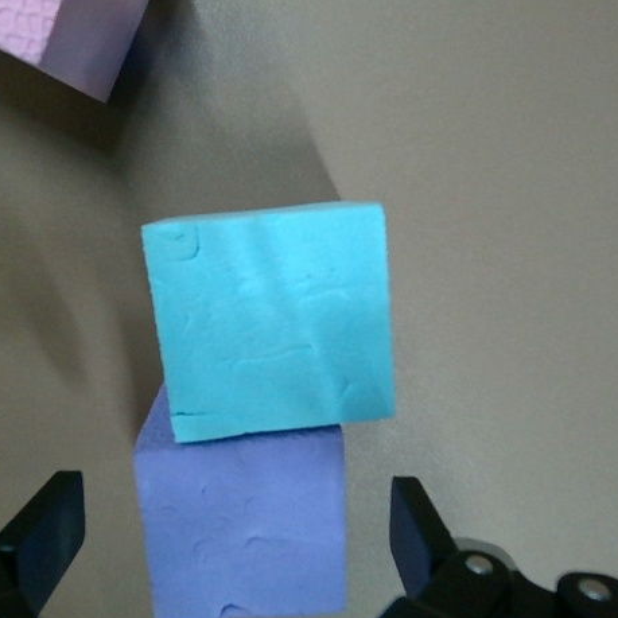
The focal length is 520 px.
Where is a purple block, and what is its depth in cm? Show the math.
Location: (241, 512)
Opposite edges: (140, 506), (344, 495)
Span in the image = √((344 - 140)² + (506 - 495)²) = 204 px
True span ≈ 5.8 cm
Distance = focal length · true span / span in the image = 520 · 5.8 / 204 = 14.8 cm
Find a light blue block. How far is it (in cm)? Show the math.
Location: (271, 299)
Opposite edges: (159, 332), (388, 305)
Span in the image = √((388 - 159)² + (332 - 305)²) = 231 px
True span ≈ 5.9 cm
Distance = focal length · true span / span in the image = 520 · 5.9 / 231 = 13.3 cm
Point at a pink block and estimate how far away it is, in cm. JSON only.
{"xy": [70, 27], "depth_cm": 12.5}
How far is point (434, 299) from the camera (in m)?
0.20
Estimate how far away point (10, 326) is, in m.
0.19
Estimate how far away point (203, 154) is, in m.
0.18
